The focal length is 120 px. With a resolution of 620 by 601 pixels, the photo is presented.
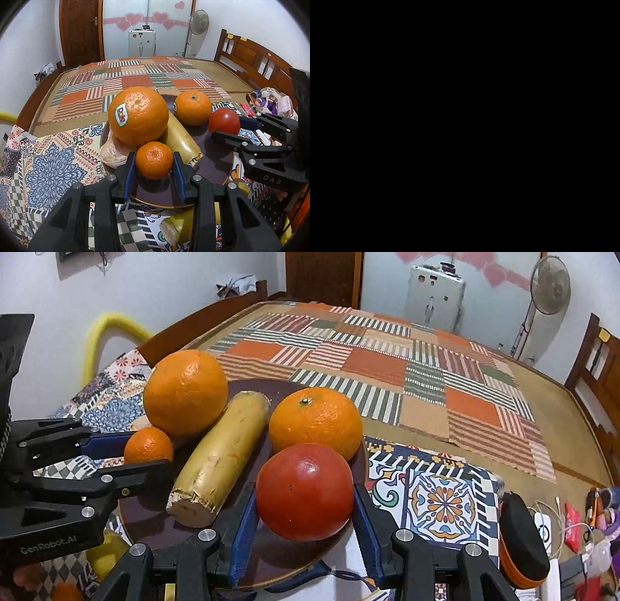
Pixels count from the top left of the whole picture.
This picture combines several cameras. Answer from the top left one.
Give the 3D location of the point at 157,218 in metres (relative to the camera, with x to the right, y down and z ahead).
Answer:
(0.002, 0.107, 0.106)

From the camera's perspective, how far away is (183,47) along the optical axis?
1.790m

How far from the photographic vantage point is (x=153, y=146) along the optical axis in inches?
4.37

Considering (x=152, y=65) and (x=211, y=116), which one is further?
(x=152, y=65)

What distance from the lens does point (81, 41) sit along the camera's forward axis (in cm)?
155.9

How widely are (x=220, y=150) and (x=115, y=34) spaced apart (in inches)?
78.42

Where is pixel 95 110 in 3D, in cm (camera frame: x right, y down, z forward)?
(-26.9, -6.5, 48.8)

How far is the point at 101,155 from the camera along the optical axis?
118 mm

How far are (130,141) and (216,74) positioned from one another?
45.08 inches

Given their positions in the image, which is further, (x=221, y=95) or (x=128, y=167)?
(x=221, y=95)

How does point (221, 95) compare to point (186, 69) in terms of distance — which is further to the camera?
point (186, 69)

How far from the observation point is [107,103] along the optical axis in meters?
0.521

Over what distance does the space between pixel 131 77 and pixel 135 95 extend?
0.671 metres

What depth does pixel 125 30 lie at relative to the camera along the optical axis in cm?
135.1

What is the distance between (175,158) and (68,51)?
2.777m

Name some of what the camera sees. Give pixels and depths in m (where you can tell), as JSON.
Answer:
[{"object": "small mandarin", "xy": [154, 160], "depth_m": 0.102}, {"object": "dark round plate", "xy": [212, 155], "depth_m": 0.155}, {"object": "patterned cloth", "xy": [48, 155]}, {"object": "red tomato", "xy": [224, 120], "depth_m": 0.130}, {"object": "pale pink fruit", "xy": [112, 153], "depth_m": 0.123}]

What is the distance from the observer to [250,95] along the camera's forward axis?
2.312 ft

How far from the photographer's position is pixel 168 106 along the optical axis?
217mm
